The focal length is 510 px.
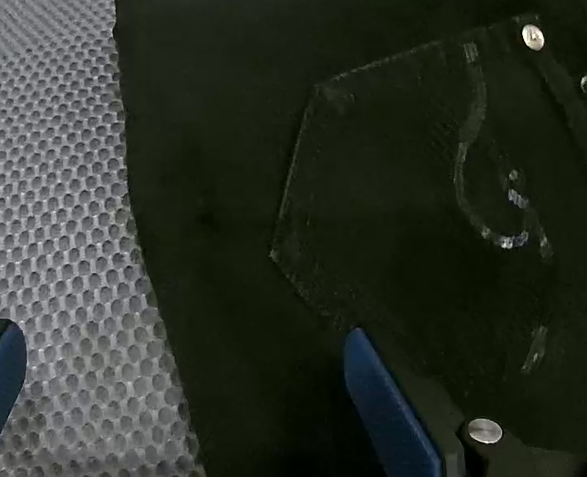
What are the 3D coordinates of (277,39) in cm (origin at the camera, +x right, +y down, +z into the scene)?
(-0.4, -7.0, 16.9)

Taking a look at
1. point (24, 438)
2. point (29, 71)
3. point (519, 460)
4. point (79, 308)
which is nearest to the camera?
point (519, 460)

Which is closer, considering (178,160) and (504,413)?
(504,413)

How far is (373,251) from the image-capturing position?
0.147 meters

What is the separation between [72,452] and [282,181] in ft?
0.341

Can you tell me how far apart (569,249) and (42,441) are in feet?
0.578

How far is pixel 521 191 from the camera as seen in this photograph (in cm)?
15.6

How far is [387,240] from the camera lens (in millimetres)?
148

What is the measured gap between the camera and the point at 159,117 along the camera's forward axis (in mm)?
162

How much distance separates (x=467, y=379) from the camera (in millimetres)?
136

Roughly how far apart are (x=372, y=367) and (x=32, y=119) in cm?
15.6

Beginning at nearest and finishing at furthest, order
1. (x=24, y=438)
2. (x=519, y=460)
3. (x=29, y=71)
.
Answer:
(x=519, y=460) < (x=24, y=438) < (x=29, y=71)

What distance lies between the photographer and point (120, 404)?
0.139m

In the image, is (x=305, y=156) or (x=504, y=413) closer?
(x=504, y=413)

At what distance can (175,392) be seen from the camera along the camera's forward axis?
0.475 feet

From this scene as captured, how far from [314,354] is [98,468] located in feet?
0.234

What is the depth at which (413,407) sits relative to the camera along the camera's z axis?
0.087 m

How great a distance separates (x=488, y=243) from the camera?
150 mm

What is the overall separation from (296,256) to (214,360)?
0.038 metres

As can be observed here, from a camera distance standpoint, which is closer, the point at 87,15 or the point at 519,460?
the point at 519,460

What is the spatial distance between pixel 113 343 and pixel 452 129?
0.129 metres

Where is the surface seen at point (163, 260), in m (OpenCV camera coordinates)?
(-0.039, 0.007, 0.149)

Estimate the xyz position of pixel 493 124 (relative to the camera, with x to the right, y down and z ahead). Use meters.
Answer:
(0.071, -0.037, 0.162)
